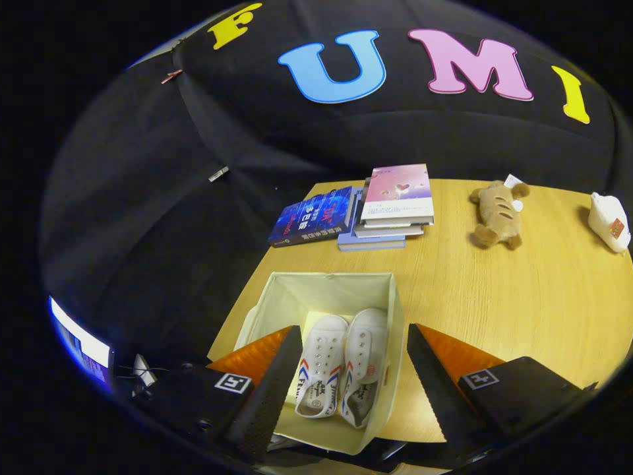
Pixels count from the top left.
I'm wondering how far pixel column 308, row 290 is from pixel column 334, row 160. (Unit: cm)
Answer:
Roughly 62.2 centimeters.
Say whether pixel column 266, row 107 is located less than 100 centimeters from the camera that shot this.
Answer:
Yes
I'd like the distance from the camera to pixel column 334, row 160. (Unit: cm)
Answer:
Approximately 78.2 centimeters.
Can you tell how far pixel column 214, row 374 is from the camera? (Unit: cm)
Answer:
Estimated at 7.2 centimeters.
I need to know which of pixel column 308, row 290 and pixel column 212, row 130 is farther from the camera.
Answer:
That's pixel column 212, row 130.
